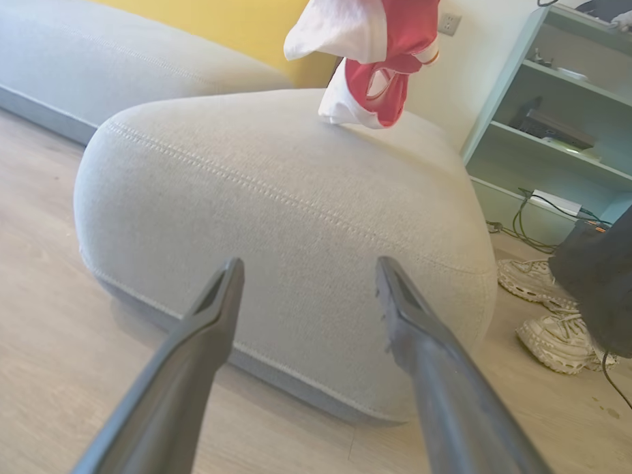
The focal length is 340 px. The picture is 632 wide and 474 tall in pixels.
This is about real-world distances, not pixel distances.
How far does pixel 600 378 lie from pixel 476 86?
1276mm

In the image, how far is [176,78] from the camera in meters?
0.788

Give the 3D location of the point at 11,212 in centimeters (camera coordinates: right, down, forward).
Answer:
(-65.4, -5.2, 69.5)

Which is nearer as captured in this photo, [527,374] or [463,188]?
[463,188]

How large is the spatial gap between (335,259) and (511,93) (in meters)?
1.476

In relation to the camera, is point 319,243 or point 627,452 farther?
point 627,452

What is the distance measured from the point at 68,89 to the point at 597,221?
2.043 meters

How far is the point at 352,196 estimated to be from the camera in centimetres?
38.4

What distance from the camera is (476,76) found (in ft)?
4.945

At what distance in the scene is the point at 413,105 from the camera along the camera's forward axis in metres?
1.625

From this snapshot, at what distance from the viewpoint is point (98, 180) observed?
415 millimetres

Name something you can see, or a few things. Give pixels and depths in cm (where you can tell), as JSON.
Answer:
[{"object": "red-and-white garment", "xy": [376, 52]}, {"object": "seat", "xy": [294, 215], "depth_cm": 37.0}]

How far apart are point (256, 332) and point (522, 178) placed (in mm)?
1547

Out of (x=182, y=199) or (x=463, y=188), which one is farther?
(x=463, y=188)

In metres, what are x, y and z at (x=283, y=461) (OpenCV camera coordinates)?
(-0.045, 0.313, 0.467)

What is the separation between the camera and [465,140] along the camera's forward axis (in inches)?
64.11

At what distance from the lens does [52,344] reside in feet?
1.636

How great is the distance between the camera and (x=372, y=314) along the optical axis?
0.373m
